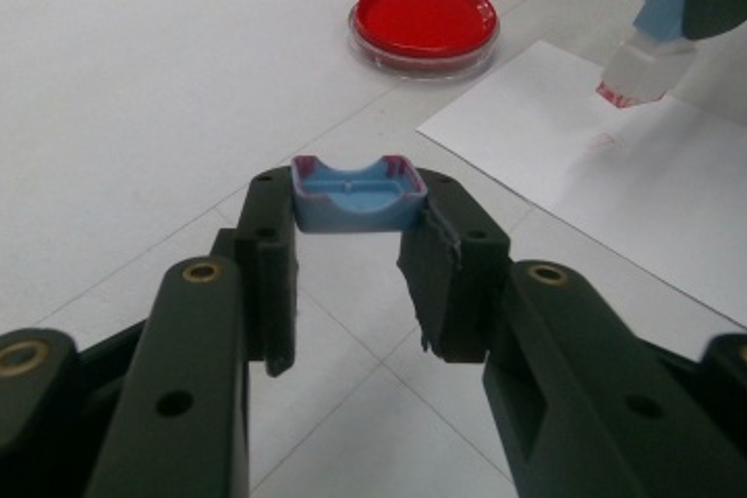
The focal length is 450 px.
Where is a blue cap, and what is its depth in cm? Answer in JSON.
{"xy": [357, 194], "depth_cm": 8.3}
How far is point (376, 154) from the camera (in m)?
0.20
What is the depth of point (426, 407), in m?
0.14
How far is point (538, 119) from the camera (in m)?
0.21
